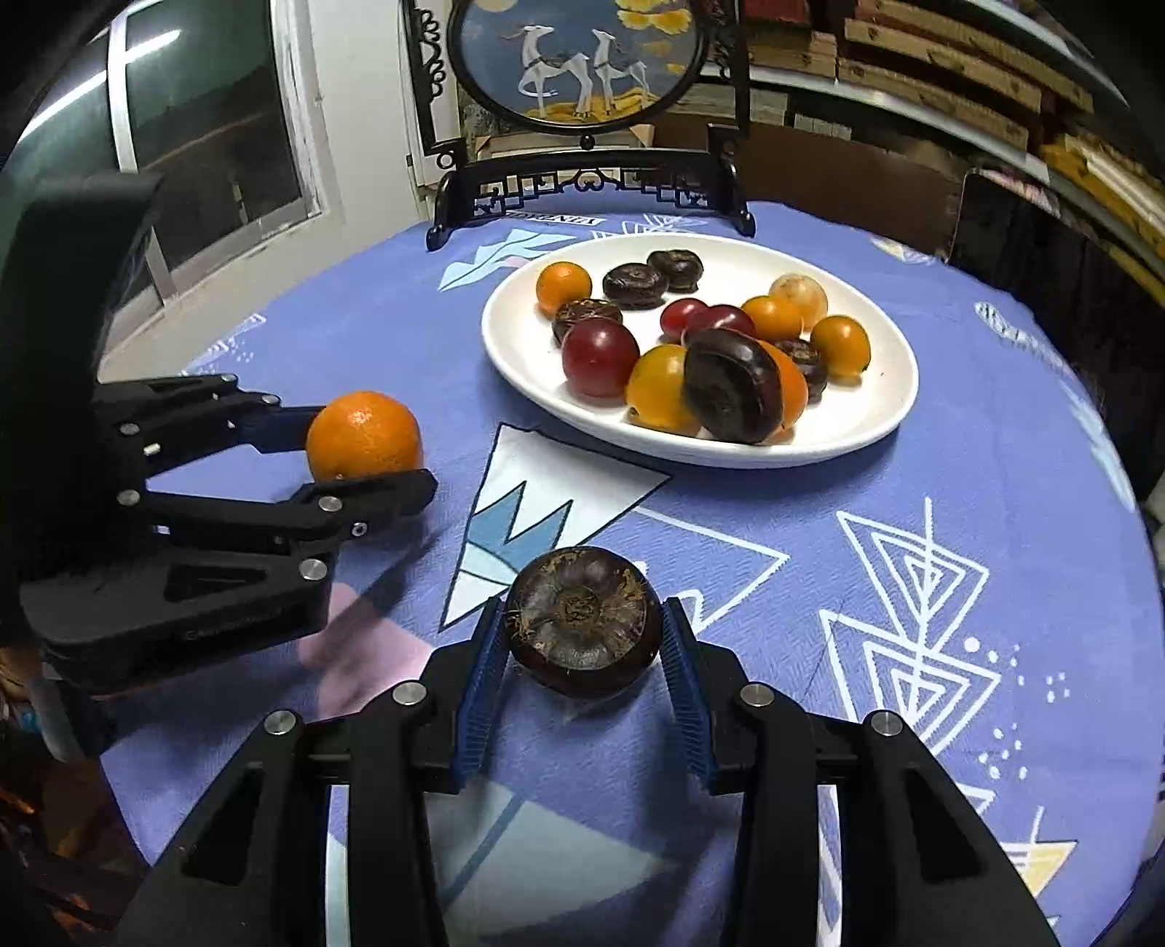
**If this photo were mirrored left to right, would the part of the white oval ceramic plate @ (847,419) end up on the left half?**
Yes

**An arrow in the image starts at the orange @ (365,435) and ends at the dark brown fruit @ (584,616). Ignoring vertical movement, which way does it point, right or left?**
Right

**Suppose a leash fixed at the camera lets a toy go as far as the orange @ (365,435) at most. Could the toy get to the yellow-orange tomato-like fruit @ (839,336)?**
No

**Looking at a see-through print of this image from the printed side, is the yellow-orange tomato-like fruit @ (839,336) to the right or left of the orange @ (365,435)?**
Right

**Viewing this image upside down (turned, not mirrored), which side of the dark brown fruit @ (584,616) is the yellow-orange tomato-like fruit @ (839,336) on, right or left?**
Left

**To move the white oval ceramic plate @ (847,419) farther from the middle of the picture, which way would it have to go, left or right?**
Right

